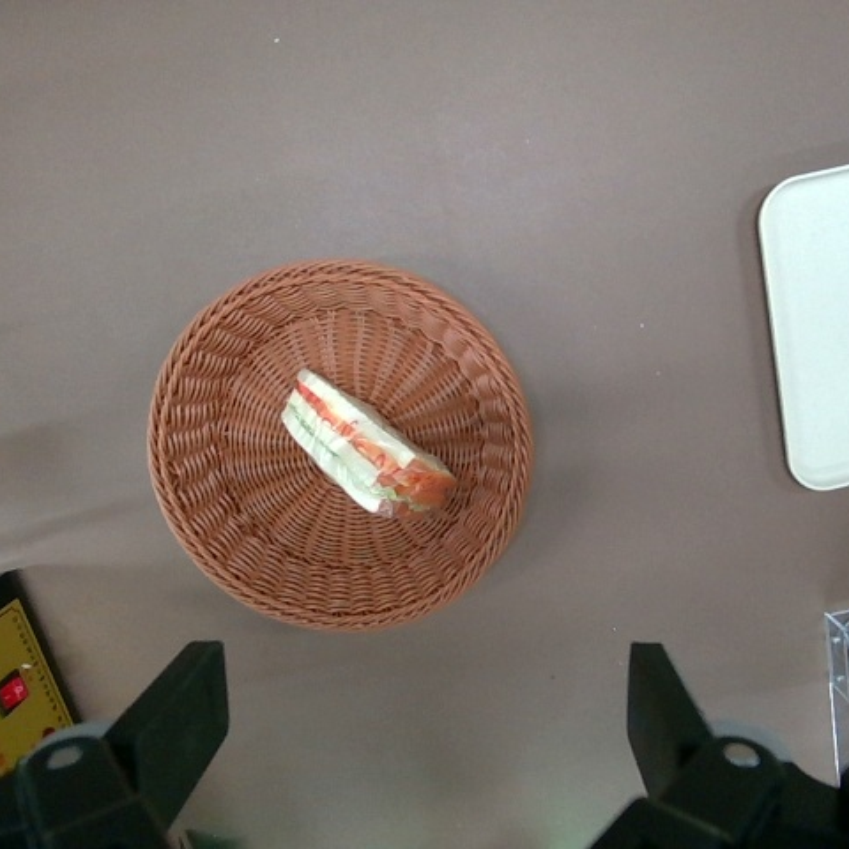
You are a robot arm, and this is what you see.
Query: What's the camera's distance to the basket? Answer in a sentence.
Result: The basket sits 55.9cm from the camera.
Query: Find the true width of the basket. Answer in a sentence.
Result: The basket is approximately 29.4cm in width.
